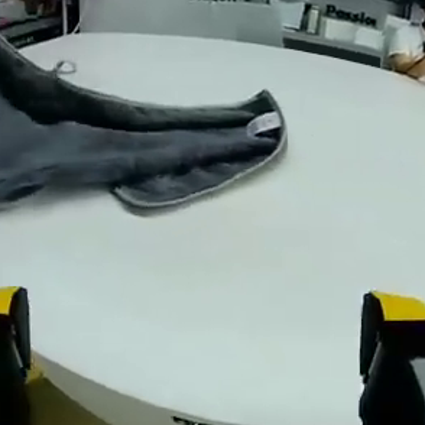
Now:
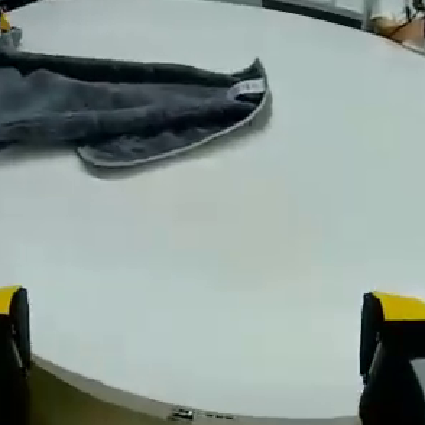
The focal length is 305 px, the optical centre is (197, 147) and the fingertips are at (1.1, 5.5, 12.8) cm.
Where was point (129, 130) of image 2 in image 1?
[162, 169]
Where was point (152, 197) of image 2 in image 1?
[179, 232]
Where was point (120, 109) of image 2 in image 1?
[152, 149]
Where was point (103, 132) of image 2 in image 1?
[138, 172]
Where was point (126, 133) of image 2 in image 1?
[160, 172]
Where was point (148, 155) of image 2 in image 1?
[182, 194]
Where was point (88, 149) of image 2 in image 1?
[126, 189]
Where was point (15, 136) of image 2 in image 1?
[49, 180]
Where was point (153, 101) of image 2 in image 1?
[177, 140]
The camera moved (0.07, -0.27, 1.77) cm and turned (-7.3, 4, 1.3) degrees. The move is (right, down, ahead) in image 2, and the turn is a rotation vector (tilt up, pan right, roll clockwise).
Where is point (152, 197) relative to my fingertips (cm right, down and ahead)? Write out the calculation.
In image 1: (179, 232)
Lens distortion: small
With the camera's turn undone = (179, 232) rotated by (7.3, -4, -1.3) degrees = (160, 192)
Parallax in x = 160 - 152 = 8 px, too small to triangulate
Depth ≈ 25.4 cm
Right of the camera = (x - centre x) * depth / focal length = (152 - 197) * 25.4 / 305 = -3.7 cm
Down from the camera = (y - centre y) * depth / focal length = (197 - 147) * 25.4 / 305 = 4.2 cm
Offset = (right, down, depth) - fingertips = (-3.7, 4.2, 25.4) - (1.1, 5.5, 12.8) = (-4.8, -1.3, 12.6) cm
If I closed now, would that point be between the fingertips? no
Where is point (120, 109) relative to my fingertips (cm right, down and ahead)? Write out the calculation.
In image 1: (152, 149)
Lens distortion: small
With the camera's turn undone = (152, 149) rotated by (7.3, -4, -1.3) degrees = (129, 111)
Parallax in x = 129 - 120 = 9 px, too small to triangulate
Depth ≈ 32.4 cm
Right of the camera ≈ -8.4 cm
Down from the camera ≈ -4.2 cm
Offset = (right, down, depth) - fingertips = (-8.4, -4.2, 32.4) - (1.1, 5.5, 12.8) = (-9.5, -9.7, 19.6) cm
If I closed now, would that point be between the fingertips? no
